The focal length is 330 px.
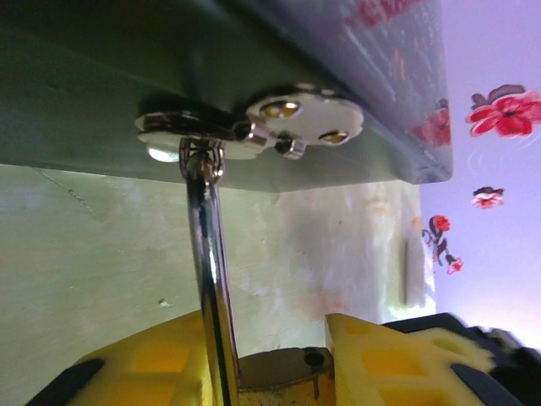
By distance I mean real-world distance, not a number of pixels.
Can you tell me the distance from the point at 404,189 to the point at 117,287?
1.365ft

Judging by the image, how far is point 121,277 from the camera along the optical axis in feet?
0.340

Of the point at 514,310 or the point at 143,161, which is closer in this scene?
the point at 143,161

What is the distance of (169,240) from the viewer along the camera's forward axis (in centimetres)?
12.0

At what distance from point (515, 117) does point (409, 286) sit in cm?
34.9

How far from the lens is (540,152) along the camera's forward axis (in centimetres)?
51.2

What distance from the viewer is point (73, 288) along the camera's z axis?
0.300 ft

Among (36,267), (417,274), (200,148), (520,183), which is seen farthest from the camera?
(520,183)

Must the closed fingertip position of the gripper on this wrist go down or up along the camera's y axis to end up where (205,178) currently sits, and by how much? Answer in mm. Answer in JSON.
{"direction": "up", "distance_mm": 34}

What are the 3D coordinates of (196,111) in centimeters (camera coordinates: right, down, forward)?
(-1.2, -1.5, 5.5)

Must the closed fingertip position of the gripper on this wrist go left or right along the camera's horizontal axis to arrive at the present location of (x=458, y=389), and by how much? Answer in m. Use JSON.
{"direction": "right", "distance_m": 0.030}

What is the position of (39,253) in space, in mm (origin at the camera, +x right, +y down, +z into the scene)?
(-60, 13, 85)

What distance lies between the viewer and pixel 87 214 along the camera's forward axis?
0.315ft

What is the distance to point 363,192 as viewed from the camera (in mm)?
305

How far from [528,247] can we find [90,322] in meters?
0.627

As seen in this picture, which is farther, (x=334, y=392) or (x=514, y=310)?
(x=514, y=310)

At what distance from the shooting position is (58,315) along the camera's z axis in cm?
8.8

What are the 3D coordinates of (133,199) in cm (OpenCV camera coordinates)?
(-4.5, -0.1, 10.9)

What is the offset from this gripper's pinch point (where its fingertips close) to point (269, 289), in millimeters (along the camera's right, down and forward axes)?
(-2, 15, 74)

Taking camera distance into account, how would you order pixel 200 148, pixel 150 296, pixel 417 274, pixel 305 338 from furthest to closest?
pixel 417 274 → pixel 305 338 → pixel 150 296 → pixel 200 148

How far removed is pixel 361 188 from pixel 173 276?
0.219 m

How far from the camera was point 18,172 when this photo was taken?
0.271ft

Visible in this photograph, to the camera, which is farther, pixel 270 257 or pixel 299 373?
pixel 270 257

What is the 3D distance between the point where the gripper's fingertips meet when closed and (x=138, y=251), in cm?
4.9

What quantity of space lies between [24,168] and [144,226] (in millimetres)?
39

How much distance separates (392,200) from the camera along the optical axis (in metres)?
0.390

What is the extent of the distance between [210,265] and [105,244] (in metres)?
0.053
